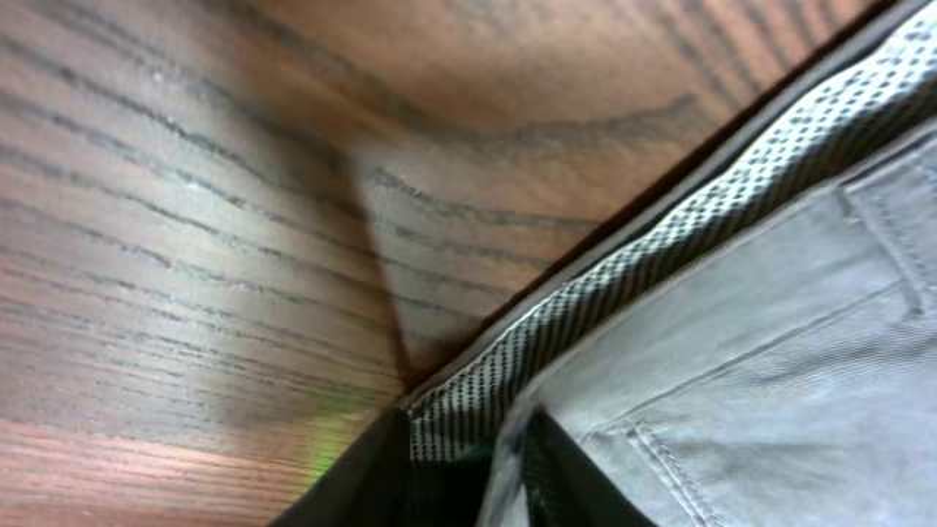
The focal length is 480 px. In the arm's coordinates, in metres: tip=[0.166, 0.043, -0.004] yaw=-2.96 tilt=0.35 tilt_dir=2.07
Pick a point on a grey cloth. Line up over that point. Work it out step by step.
Grey cloth: at (743, 397)
Going straight down, the gripper lands at: (463, 412)
Error right in the image ≈ 0.061 m
Error up in the image ≈ -0.001 m
Image right, in the arm's axes = (cos(yaw), sin(yaw)) = (cos(-2.96), sin(-2.96)) = (-0.984, -0.181)
Image up, in the arm's axes = (-sin(yaw), cos(yaw)) = (0.181, -0.984)
Move = error right * image right + error up * image up = 0.061 * (-0.984, -0.181) + (-0.001) * (0.181, -0.984) = (-0.060, -0.010) m
Target = tip + move = (0.166, 0.043) + (-0.060, -0.010) = (0.106, 0.033) m
Distance to move = sqrt((-0.060)^2 + (-0.010)^2) = 0.061 m
Lined up before moving (within 0.02 m)? 0.061 >= 0.02, so no
